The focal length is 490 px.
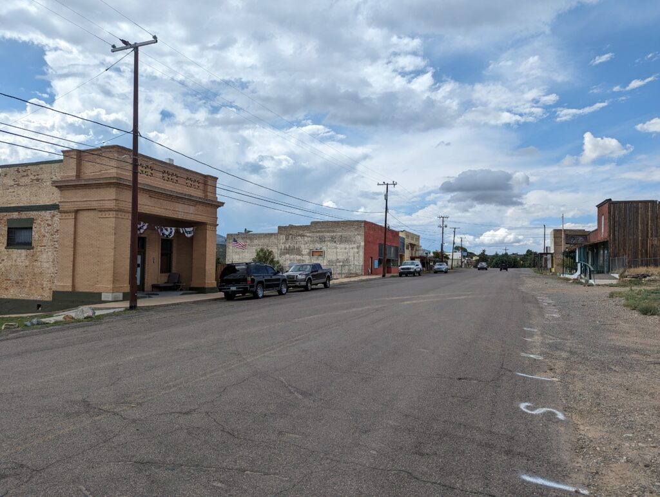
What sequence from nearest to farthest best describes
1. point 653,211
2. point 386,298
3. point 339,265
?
point 386,298, point 653,211, point 339,265

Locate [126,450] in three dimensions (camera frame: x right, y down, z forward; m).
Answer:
(-1.89, 1.88, 4.58)

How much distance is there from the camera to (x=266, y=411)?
5.73 m

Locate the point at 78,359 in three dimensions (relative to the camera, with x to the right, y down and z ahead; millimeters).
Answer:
(-4627, 2043, 9094)

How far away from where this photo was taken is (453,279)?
142ft

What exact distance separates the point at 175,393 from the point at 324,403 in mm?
2017

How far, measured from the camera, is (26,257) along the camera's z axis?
2381 cm

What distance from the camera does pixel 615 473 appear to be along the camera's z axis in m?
4.23

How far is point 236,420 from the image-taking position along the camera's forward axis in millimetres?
5406

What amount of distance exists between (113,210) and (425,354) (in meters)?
17.3

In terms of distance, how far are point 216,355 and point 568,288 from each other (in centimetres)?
2614

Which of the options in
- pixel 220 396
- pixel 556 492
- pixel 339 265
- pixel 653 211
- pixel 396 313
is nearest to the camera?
pixel 556 492

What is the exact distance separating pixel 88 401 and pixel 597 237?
4968cm

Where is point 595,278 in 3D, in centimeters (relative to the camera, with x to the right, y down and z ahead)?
(1974, 225, 3672)

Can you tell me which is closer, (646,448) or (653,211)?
(646,448)

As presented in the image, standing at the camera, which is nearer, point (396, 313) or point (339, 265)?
point (396, 313)

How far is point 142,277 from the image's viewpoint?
87.4 feet

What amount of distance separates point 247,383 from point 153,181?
64.1 ft

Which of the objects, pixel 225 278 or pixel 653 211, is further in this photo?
pixel 653 211

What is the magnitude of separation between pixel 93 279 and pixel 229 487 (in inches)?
811

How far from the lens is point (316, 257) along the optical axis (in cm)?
6297

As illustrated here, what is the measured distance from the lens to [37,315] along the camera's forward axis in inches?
776

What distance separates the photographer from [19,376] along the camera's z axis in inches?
306
